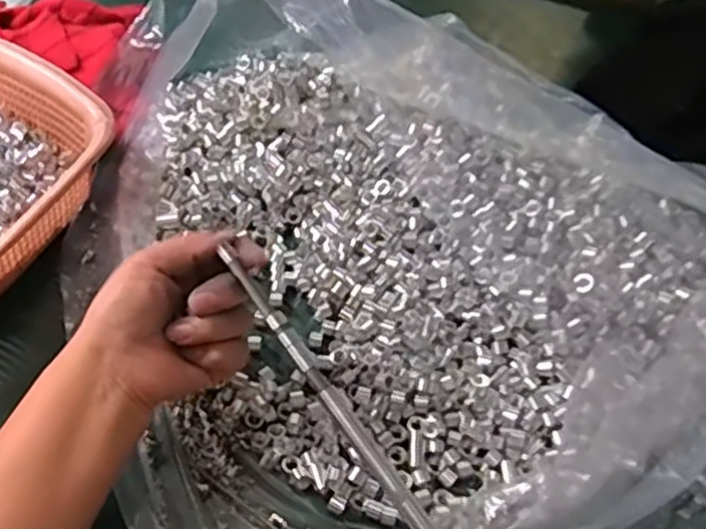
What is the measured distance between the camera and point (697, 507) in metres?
0.457

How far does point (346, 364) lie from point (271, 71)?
273mm

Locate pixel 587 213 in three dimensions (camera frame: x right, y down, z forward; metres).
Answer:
(0.159, -0.033, 0.558)

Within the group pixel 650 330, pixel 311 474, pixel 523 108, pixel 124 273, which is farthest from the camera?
pixel 523 108

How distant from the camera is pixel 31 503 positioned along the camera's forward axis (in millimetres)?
347

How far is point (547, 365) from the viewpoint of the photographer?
506 millimetres

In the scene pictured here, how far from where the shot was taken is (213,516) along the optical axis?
429mm

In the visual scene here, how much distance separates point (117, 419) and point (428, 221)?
11.01 inches

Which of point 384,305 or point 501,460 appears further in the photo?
point 384,305

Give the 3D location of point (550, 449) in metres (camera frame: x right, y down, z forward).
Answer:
(0.117, 0.115, 0.472)

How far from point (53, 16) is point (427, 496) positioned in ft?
1.568

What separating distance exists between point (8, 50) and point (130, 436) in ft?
1.074

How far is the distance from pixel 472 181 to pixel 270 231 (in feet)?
0.499

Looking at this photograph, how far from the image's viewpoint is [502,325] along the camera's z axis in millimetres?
518

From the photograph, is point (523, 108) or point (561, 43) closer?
point (523, 108)

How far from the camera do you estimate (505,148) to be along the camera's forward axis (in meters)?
0.577

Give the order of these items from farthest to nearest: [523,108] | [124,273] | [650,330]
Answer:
[523,108]
[650,330]
[124,273]

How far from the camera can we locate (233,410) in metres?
0.458

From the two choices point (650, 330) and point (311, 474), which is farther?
point (650, 330)

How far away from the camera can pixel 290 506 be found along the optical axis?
43.7cm

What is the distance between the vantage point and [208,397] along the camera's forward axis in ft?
1.513

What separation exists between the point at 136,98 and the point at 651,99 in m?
0.417

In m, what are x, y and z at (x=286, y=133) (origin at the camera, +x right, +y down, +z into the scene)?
(-0.056, -0.103, 0.595)
